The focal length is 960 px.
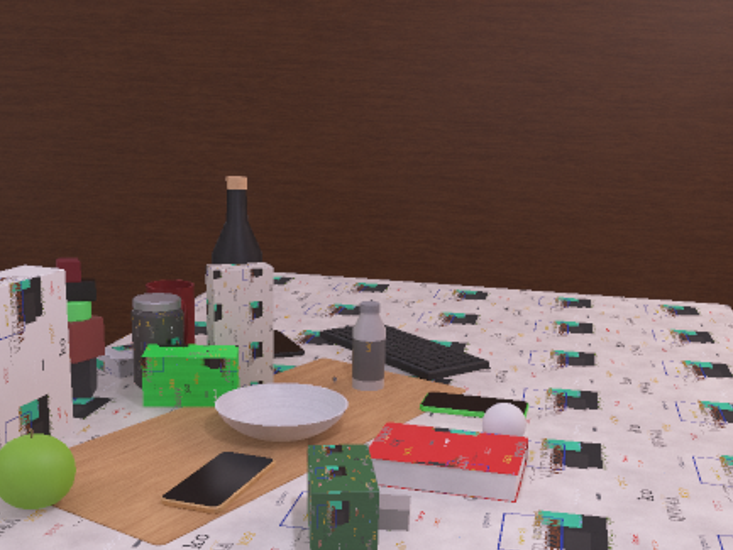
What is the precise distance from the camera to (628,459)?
3.877 feet

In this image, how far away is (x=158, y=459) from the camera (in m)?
1.148

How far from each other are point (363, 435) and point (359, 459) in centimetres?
26.1

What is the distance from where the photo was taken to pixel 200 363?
4.339ft

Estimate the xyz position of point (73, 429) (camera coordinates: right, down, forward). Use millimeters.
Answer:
(-373, 197, 1235)

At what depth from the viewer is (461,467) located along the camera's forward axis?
3.474ft

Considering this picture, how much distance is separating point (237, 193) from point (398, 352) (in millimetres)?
368

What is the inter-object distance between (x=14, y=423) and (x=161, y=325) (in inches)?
11.76

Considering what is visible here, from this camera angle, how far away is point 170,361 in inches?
51.92

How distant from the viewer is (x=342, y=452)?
0.997 meters

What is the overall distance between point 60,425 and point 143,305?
23.3 centimetres

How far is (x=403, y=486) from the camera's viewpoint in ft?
3.548

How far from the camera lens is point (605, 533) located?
3.204 ft

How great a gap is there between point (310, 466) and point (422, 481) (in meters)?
0.171

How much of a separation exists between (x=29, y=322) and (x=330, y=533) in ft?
1.532

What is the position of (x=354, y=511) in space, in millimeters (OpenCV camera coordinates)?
(-12, 226, 904)

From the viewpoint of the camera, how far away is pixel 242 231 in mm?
1451

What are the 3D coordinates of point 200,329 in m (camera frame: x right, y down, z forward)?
(-0.301, 0.099, 1.758)
